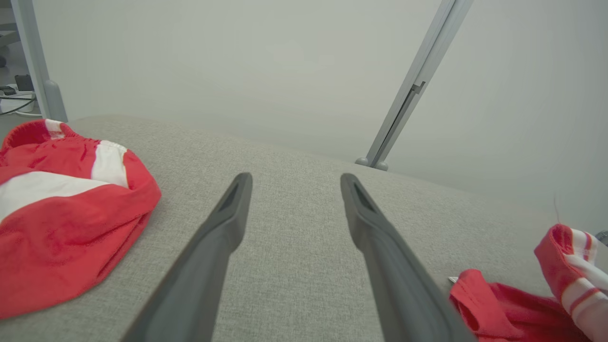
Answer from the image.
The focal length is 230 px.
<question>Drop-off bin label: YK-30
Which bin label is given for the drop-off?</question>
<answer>The drop-off bin label is YK-30.</answer>
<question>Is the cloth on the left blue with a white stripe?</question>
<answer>No, the cloth on the left is red with white, not blue.</answer>
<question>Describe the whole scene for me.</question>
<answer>Two gripper fingers reach in from the bottom over a grey, fabric-like surface. A crumpled red and white piece of cloth lies on the left, and more red cloth with white stripes is at the lower right. Behind the surface is a plain pale panel with a slanted metal post.</answer>
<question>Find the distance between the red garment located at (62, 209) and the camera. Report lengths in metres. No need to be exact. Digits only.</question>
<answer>0.17</answer>
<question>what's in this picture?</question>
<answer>Red and white fabric items on either side of a grey textured surface, with two dark gripper fingers in the foreground and a pale panel behind.</answer>
